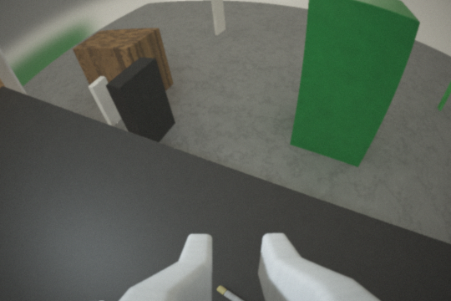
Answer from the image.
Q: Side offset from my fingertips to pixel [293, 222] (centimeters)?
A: Right by 9.6 centimeters
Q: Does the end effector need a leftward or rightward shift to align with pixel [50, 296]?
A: Left
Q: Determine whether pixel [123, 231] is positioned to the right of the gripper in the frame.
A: No
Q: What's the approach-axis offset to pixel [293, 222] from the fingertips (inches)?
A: 7.3 inches
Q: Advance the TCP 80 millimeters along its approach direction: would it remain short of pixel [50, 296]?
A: Yes
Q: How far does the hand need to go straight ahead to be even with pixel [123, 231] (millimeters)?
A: 202 millimeters
